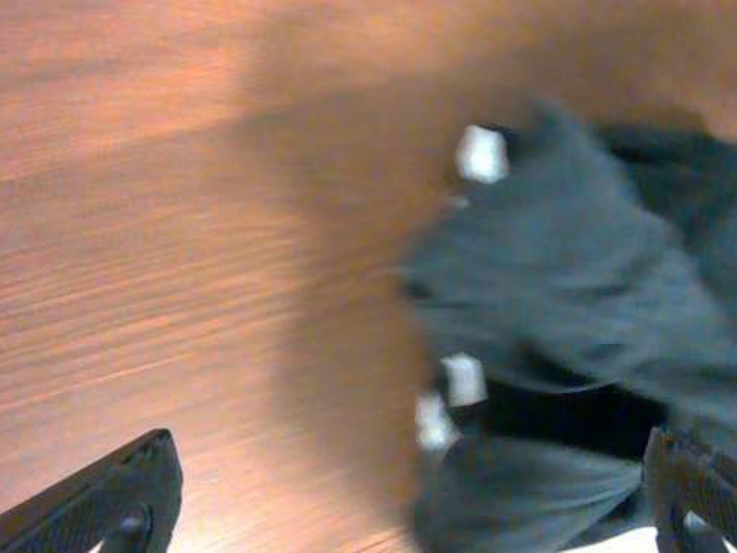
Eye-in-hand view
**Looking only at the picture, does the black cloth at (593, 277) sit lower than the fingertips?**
No

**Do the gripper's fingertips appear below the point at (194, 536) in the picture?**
No

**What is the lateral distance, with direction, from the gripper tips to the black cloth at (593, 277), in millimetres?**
Right: 69 millimetres

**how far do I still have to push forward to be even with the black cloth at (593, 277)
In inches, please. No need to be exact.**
4 inches

